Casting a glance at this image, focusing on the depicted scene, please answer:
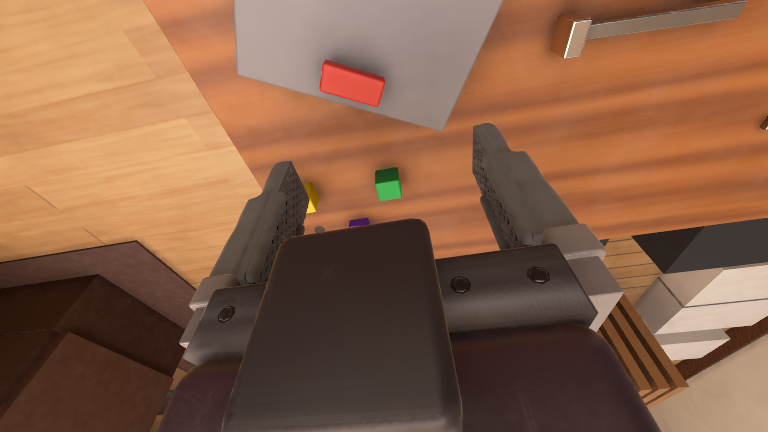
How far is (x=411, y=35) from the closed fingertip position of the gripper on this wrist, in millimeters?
88

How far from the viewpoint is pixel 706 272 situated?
5.022 ft

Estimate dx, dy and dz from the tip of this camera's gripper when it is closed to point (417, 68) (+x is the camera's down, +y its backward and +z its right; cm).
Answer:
(-7.0, -3.3, 2.2)

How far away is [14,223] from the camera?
4.628 ft

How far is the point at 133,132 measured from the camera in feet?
3.581

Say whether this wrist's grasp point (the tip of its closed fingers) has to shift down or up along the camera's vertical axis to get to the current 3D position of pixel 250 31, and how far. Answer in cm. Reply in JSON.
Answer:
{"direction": "up", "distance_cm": 8.4}

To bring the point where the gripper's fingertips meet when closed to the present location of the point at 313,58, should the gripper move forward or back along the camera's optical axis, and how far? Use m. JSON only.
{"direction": "forward", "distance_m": 0.027}

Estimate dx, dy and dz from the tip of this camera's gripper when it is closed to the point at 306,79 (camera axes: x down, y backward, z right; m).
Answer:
(-0.064, -0.036, -0.052)

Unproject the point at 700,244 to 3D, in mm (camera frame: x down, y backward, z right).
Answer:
(103, -1034, 1148)

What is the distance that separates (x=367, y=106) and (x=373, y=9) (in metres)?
0.057

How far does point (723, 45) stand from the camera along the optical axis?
24.1cm

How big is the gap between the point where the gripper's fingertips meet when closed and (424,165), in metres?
0.171

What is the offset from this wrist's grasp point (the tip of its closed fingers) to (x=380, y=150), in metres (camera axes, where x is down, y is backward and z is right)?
(-0.042, -0.148, -0.004)

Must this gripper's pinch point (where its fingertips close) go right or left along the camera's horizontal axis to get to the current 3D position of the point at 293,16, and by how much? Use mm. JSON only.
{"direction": "left", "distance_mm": 53}

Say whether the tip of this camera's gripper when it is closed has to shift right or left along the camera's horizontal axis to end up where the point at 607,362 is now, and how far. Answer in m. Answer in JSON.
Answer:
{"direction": "right", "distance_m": 0.040}

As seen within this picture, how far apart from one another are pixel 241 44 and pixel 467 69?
5.71 inches

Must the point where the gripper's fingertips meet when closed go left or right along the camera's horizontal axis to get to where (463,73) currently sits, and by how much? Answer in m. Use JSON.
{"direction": "right", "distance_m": 0.054}

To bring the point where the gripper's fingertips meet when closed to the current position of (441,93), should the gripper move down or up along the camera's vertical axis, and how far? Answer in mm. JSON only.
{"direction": "up", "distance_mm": 59}

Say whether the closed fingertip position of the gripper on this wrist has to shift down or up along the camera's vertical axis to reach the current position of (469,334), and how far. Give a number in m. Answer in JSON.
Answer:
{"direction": "down", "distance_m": 0.053}

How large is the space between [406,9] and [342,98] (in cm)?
6.6
